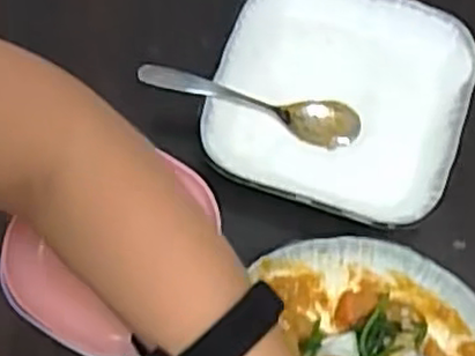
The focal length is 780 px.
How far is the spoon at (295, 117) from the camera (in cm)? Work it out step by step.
Edges: (140, 82), (361, 127)
Real size across the view ~ 17.8 cm
Apparent size = sqrt((361 - 140)**2 + (127 - 82)**2) = 226 px
Distance = focal length * real size / apparent size = 780 * 17.8 / 226 = 61.4 cm
